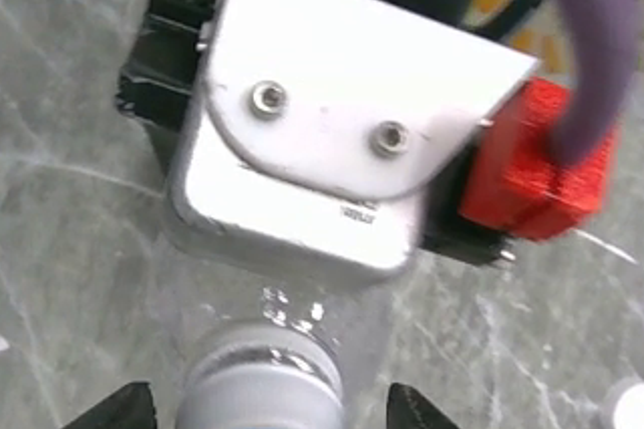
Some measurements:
Suppose the bottle at column 276, row 351 is centered in the frame; which way should the camera turn to center the white cap at column 634, row 401 instead, left or right? Answer: right
Suppose the robot spins its wrist half a turn around the camera's viewing axis. Would the white cap at column 634, row 401 then appear left or right of the bottle at column 276, row 351? Answer: left
Is it true that the bottle at column 276, row 351 is closer to the camera than the white cap at column 634, row 401? Answer: yes
